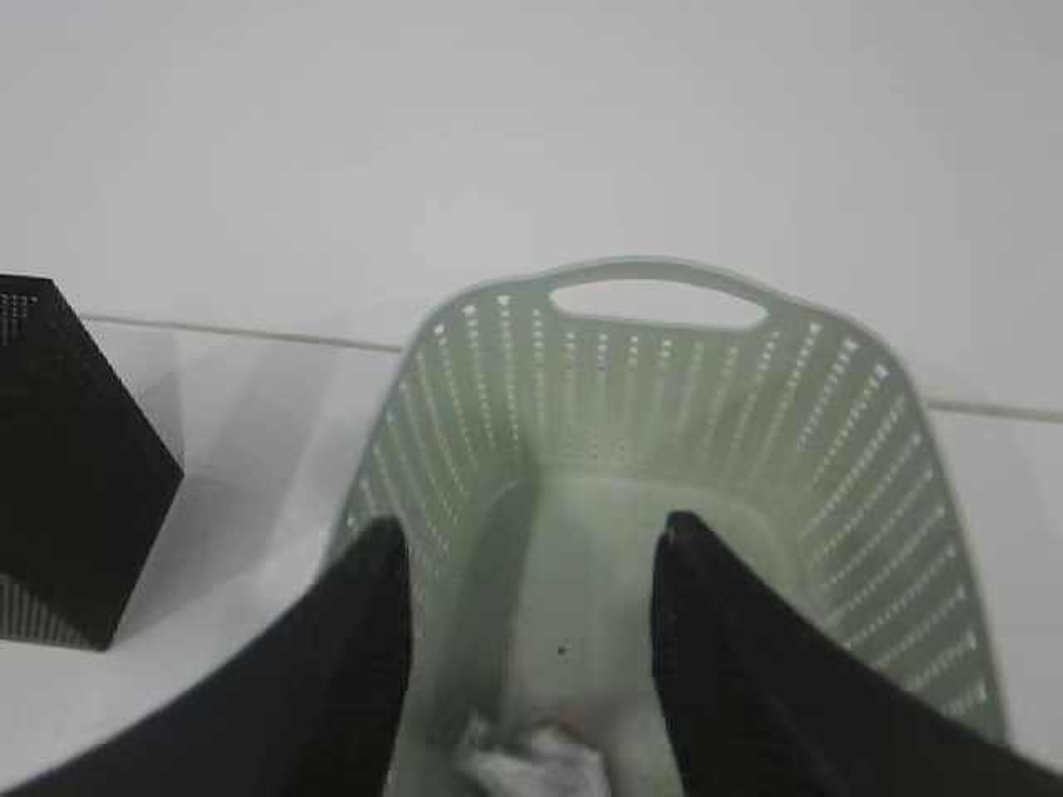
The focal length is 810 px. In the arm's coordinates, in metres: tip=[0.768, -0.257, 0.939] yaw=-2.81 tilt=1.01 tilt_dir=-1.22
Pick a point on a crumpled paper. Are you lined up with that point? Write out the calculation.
Crumpled paper: at (532, 767)
Spot straight below the gripper: (533, 730)
Error right in the image ≈ 0.000 m
Error up in the image ≈ -0.010 m
Image right, in the arm's axes = (cos(yaw), sin(yaw)) = (cos(-2.81), sin(-2.81)) = (-0.946, -0.326)
Image up, in the arm's axes = (-sin(yaw), cos(yaw)) = (0.326, -0.946)
Move = error right · image right + error up · image up = 0.000 · (-0.946, -0.326) + (-0.010) · (0.326, -0.946) = (-0.003, 0.009) m
Target = tip + move = (0.768, -0.257) + (-0.003, 0.009) = (0.765, -0.248) m
Distance to move = √((-0.003)² + 0.009²) = 0.009 m
Lined up (within 0.02 m)? 0.009 < 0.02, so yes
